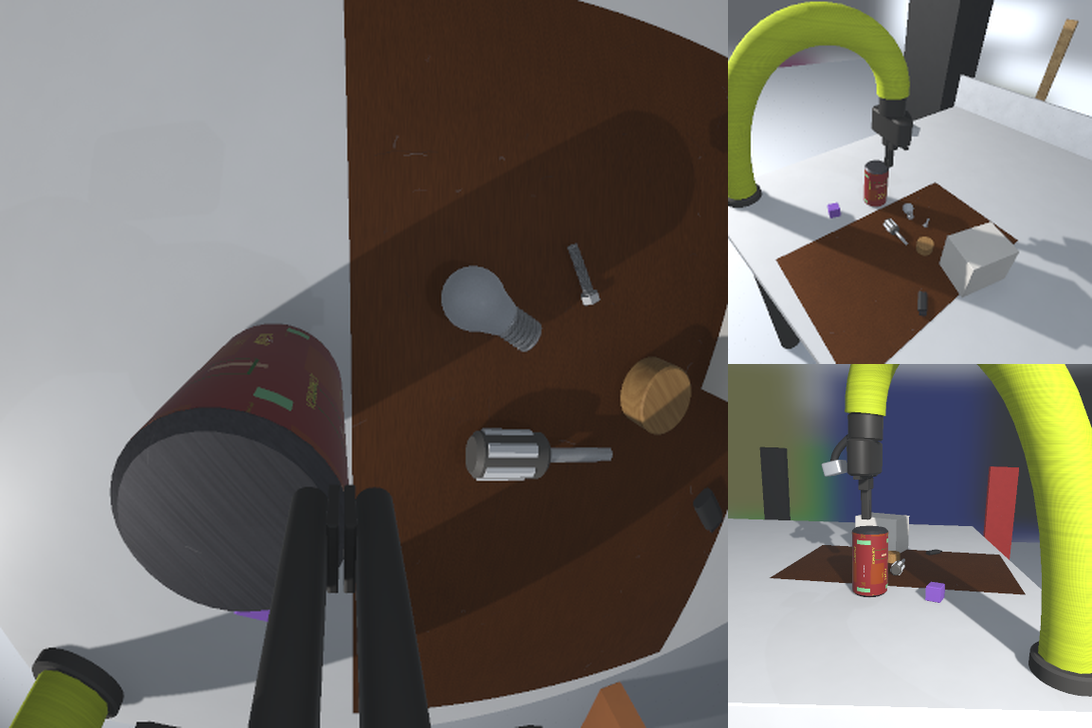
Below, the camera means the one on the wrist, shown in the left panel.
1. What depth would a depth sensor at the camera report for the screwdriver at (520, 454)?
About 0.21m from the camera.
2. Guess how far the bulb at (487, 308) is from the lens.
0.19m, roughly.
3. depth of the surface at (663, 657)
The surface at (663, 657) sits about 1.66m away.
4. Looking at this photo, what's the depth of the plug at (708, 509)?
It's 0.26m away.
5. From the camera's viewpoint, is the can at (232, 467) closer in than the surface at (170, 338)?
Yes.
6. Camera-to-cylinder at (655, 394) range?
Estimated at 0.21m.
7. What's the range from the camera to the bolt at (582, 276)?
The depth is 0.21m.
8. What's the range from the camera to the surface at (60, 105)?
I'd say 0.17m.
